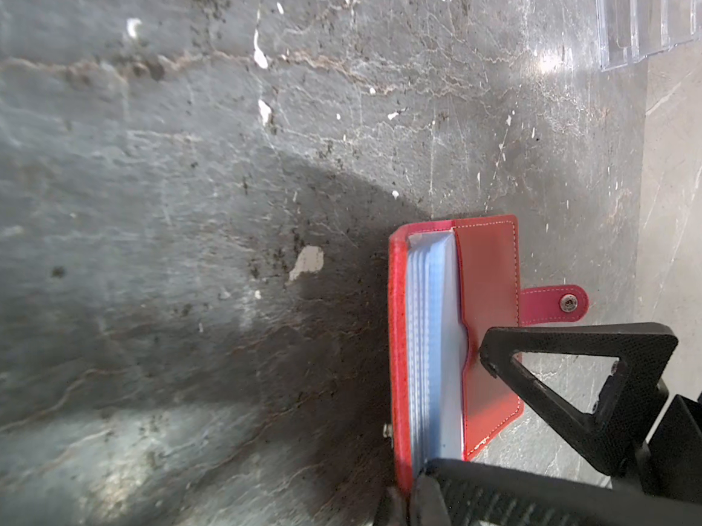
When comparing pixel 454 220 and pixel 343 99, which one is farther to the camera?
pixel 454 220

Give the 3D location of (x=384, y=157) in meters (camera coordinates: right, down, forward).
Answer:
(0.013, -0.034, 0.144)

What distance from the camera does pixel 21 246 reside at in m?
0.079

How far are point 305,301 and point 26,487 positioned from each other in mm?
66

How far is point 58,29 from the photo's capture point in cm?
8.2

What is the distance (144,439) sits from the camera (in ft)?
0.303

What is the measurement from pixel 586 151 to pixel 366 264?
11.41 inches

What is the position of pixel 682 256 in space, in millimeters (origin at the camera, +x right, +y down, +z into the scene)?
(518, -11, 560)

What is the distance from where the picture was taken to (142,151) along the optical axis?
0.092 meters

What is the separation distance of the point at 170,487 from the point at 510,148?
0.207 metres

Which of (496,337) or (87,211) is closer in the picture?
(87,211)

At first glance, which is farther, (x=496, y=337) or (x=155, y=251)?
(x=496, y=337)

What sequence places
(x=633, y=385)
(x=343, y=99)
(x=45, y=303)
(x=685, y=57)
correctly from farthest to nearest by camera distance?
(x=685, y=57)
(x=633, y=385)
(x=343, y=99)
(x=45, y=303)

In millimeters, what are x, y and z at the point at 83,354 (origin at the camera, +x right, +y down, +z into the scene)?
(-49, 17, 85)

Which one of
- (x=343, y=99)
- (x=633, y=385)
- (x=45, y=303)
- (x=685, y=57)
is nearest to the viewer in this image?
(x=45, y=303)

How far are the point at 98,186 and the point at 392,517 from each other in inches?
3.34

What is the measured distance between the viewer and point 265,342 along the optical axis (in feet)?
0.367

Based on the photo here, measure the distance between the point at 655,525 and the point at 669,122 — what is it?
73.6 centimetres

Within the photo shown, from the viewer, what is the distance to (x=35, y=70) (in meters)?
0.080

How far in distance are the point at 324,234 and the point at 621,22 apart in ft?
1.302

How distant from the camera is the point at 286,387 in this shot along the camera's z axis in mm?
117

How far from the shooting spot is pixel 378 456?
0.145 m

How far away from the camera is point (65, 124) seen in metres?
0.083
